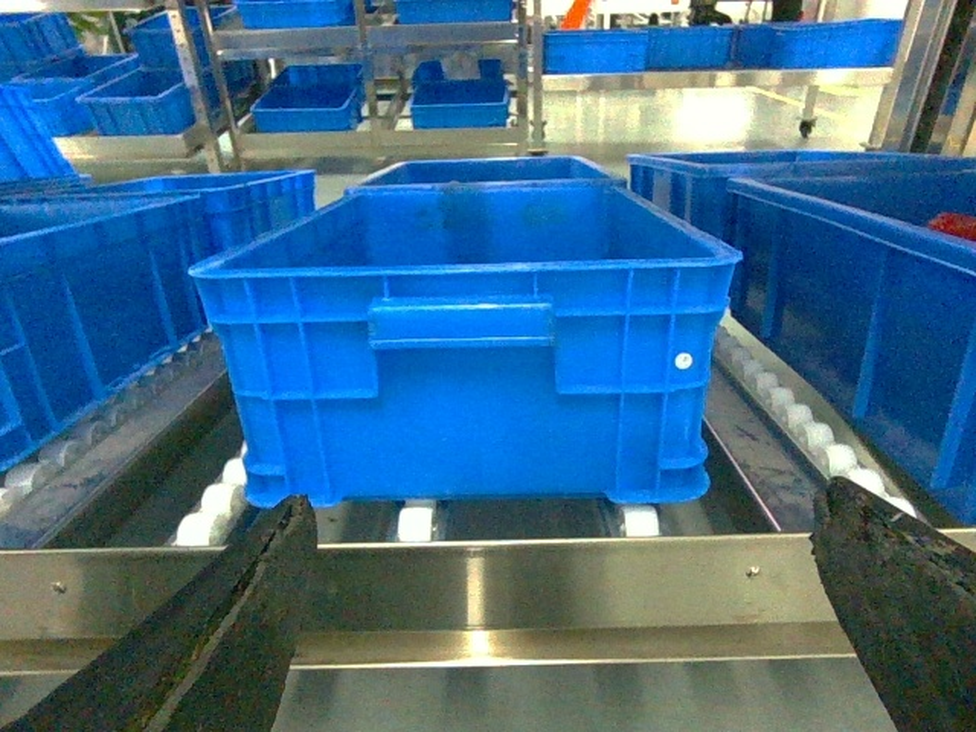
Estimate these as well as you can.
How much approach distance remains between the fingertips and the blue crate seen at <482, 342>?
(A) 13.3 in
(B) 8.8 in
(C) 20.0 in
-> B
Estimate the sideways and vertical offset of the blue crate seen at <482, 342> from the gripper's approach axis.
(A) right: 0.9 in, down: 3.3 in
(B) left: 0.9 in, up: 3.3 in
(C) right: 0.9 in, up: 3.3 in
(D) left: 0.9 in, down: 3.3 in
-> D
